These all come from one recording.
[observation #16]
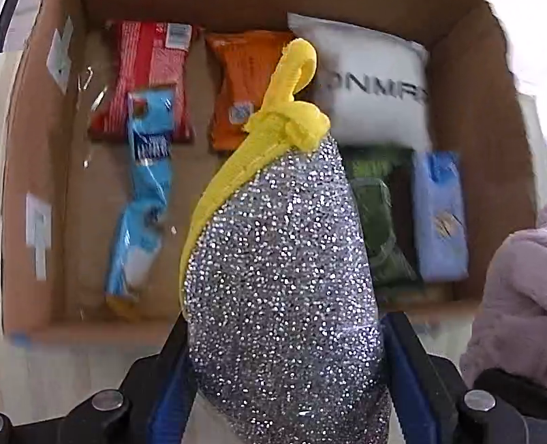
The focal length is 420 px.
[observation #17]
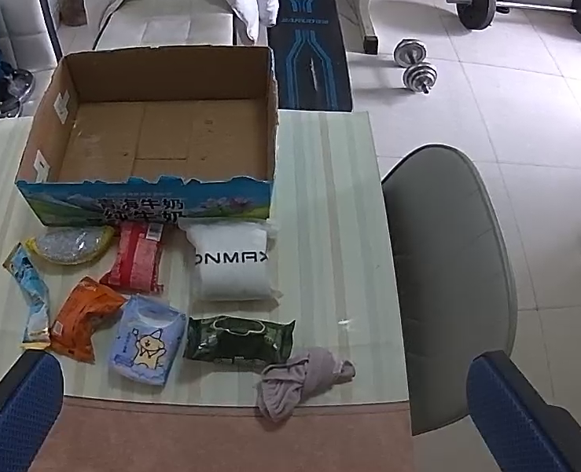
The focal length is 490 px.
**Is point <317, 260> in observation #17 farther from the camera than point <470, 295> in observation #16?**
yep

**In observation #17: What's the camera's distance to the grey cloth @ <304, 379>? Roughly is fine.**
563 mm

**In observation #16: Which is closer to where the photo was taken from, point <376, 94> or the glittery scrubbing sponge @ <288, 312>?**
the glittery scrubbing sponge @ <288, 312>

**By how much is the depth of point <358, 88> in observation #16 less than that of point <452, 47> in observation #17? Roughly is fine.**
1753 mm

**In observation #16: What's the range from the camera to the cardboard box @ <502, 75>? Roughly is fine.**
281 mm

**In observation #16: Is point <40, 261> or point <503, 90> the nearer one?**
point <40, 261>

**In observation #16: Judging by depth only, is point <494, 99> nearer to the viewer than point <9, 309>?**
nope

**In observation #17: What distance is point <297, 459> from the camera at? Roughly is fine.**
523 mm

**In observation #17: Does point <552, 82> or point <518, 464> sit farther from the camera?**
point <552, 82>

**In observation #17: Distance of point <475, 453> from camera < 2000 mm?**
yep

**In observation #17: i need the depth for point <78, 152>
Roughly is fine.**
707 mm

